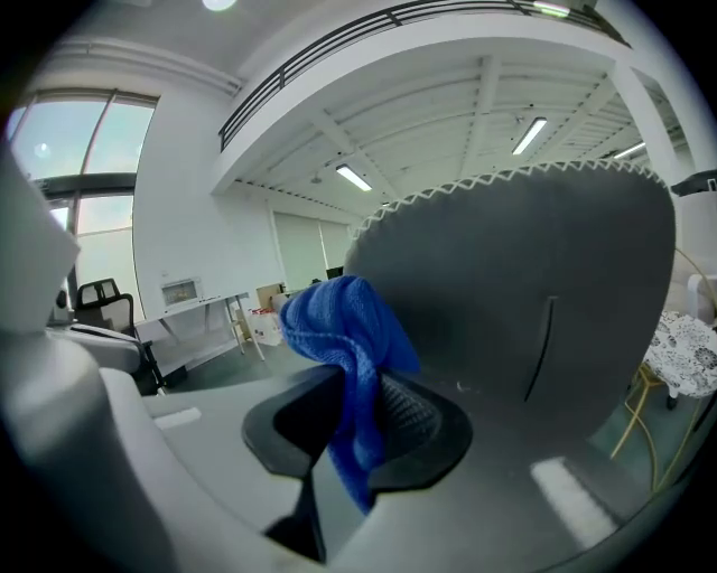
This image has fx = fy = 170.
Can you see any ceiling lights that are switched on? Yes, several ceiling lights are switched on.
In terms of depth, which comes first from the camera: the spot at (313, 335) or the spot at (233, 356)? spot at (313, 335)
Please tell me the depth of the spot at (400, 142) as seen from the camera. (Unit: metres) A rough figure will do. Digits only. 2.2
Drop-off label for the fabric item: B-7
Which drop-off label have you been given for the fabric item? The drop-off label for the fabric item is B-7.
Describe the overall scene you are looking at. I see a bright indoor space with white walls, tall windows on the left and a railed upper level overhead. My dark gripper is in the foreground with a blue fabric item between its fingers, and a large grey panel with a zigzag edge stands behind it. Chairs and a table are further back in the room.
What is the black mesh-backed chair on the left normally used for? Sitting on
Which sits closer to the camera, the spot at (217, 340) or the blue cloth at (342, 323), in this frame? blue cloth at (342, 323)
